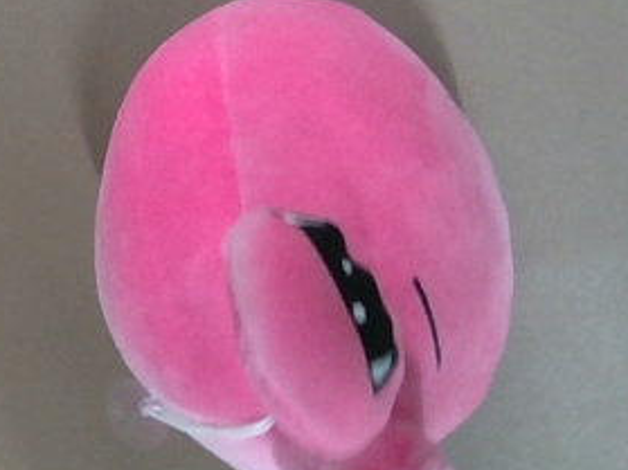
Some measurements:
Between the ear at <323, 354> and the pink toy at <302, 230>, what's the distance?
approximately 30 mm

